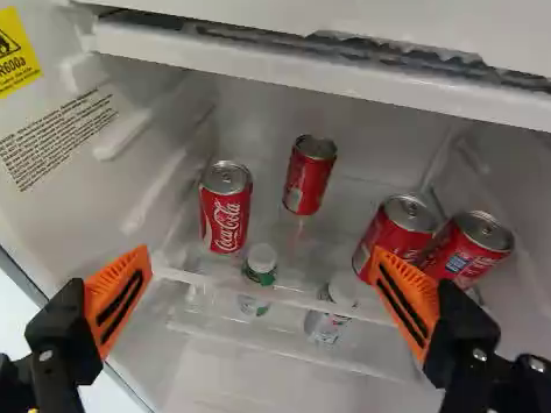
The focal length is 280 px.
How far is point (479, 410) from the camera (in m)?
0.086
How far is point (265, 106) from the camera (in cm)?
45.1
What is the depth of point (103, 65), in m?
0.186
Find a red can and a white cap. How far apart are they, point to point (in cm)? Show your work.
Red can: at (224, 185), depth ≈ 28.5 cm
White cap: at (261, 258), depth ≈ 38.4 cm
Gap in the image plane ≈ 10.5 cm
Depth gap = 38.4 − 28.5 = 9.9 cm
Distance = √(gap in the image plane² + depth gap²) = √(10.5² + 9.9²) = 14.4 cm
